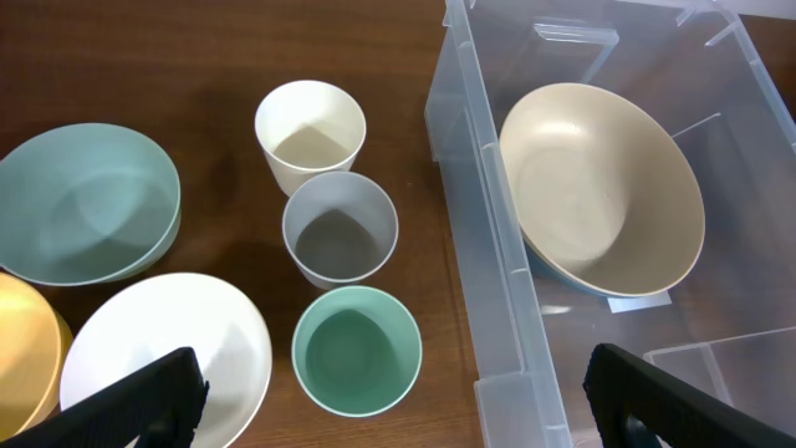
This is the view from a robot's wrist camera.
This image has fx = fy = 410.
[request] Is the statement 'the white cup located at (311, 131) is to the left of the gripper, as the camera sees it' true or false?
(a) false
(b) true
[reply] b
[request] If you pull the teal bowl located at (86, 204) toward the centre of the photo, on which side of it are you, left or right?
(a) right
(b) left
[reply] a
[request] To bring the grey cup located at (341, 230) within the gripper's grasp, should the gripper travel toward the camera image's left side?
(a) yes
(b) no
[reply] a
[request] Treated as a south-up map, would the grey cup located at (341, 230) lie to the south of the white cup located at (311, 131)?
(a) yes
(b) no
[reply] b
